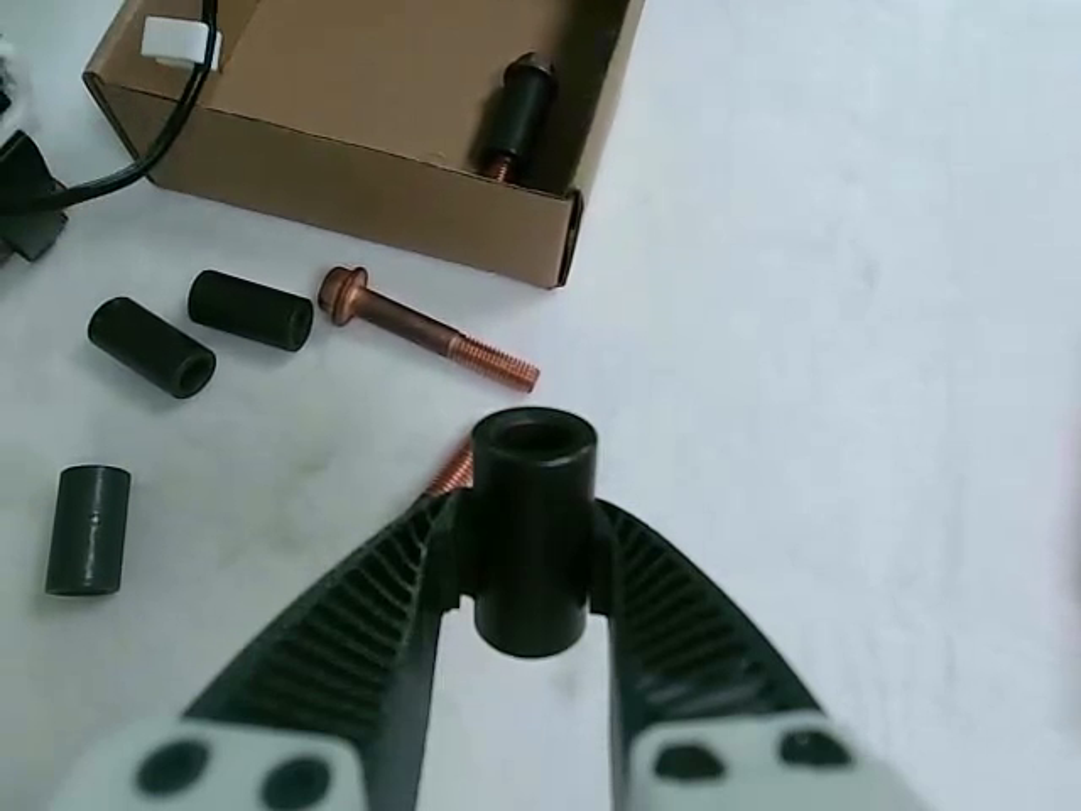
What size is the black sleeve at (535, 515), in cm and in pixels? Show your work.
Actual size ≈ 4.4 cm
Edge pixels: (535, 408), (535, 658)
Apparent size = 658 − 408 = 250 px
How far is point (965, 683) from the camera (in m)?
0.23
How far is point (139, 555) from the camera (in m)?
0.22
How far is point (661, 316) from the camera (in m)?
0.27
